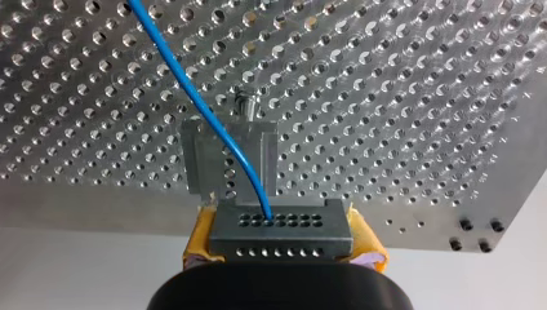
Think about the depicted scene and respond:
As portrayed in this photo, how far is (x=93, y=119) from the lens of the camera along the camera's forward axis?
0.994 ft

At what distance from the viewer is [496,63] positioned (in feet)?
0.88

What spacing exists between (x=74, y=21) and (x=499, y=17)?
0.28 metres

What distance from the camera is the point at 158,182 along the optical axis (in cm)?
34.4

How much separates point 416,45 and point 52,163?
0.30 metres

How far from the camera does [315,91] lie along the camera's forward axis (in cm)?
28.5

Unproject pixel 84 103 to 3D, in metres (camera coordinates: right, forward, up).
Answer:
(-0.144, 0.295, 0.047)

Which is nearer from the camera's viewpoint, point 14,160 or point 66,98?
point 66,98

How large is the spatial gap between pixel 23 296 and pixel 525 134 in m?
0.55

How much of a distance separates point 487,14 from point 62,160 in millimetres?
337

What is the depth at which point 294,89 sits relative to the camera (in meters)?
0.28

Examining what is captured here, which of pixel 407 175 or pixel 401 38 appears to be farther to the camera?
pixel 407 175

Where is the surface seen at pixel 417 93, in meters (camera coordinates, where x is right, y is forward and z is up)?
(0.104, 0.284, 0.053)

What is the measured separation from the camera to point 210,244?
113 mm

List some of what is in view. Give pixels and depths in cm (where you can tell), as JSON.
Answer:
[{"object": "blue cable", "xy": [183, 80]}, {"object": "fixture", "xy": [227, 160]}, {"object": "connector", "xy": [280, 224], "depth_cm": 11.8}]

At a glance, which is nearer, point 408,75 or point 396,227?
point 408,75

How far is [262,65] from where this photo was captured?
0.27 m

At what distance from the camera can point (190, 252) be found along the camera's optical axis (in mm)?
116
